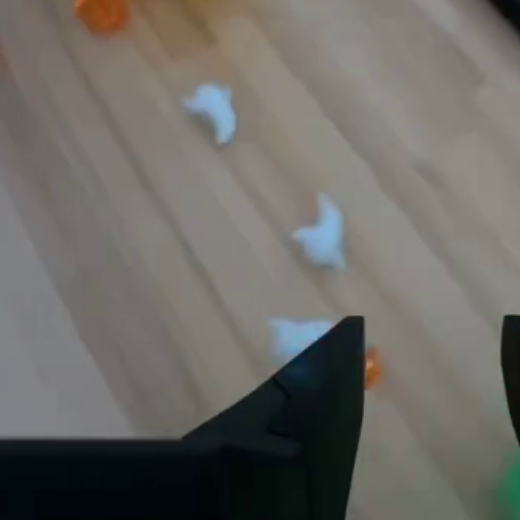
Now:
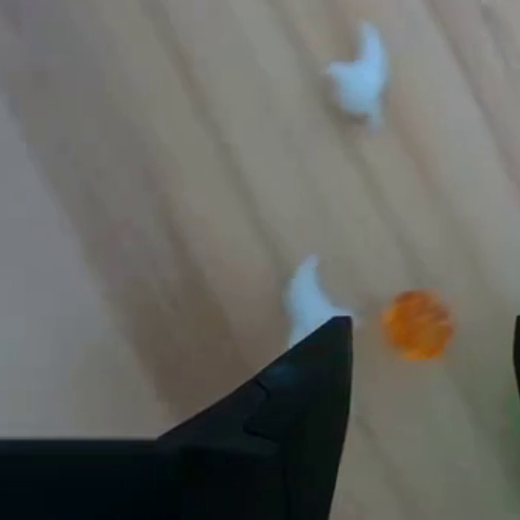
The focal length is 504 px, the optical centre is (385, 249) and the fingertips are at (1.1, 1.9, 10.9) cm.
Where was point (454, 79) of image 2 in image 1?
[400, 223]
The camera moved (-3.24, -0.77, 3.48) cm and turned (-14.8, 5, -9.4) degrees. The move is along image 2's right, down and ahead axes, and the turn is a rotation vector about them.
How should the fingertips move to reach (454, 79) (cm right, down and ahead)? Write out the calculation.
In image 1: (400, 223)
Lens distortion: small
Corrected for the turn = (400, 223) rotated by (14.8, -5, 9.4) degrees = (371, 87)
Shift in x = 371 - 454 = -83 px
Pixels from centre = 371 - 385 = -14 px
Depth = (focal length · move right - pixels from centre · move ahead) / shift = (504 · (-3.24) - (-14) · 3.48) / (-83) = (-1632.96 - (-48.72)) / (-83) = -1584.24 / (-83) = 19.1 cm
Right of the camera = (x - centre x) · depth / focal length = (454 - 385) · 19.1 / 504 = 2.6 cm
Down from the camera = (y - centre y) · depth / focal length = (79 - 249) · 19.1 / 504 = -6.4 cm
From the fingertips = (right, down, depth) - fingertips = (2.6, -6.4, 19.1) - (1.1, 1.9, 10.9) = (1.5, -8.3, 8.2) cm
Between the fingers? no
